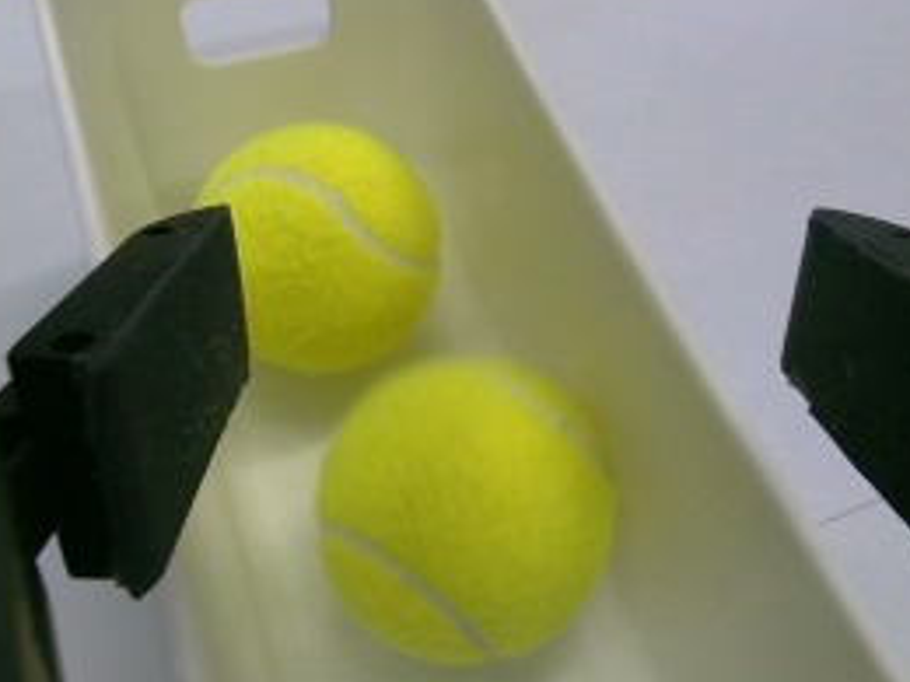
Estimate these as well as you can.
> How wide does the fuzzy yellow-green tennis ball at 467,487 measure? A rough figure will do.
65mm
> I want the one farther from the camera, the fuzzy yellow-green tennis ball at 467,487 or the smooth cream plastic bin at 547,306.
The smooth cream plastic bin
